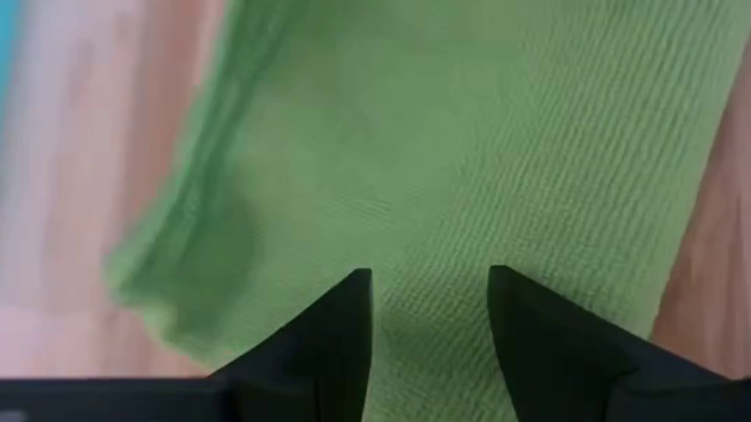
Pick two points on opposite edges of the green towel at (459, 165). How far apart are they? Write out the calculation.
Actual span ≈ 15.5 cm
Opposite edges: (211, 82), (679, 240)
Span in the image = √((679 − 211)² + (240 − 82)²) = 494 px
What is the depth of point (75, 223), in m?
0.203
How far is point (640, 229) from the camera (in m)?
0.109
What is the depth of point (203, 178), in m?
0.169
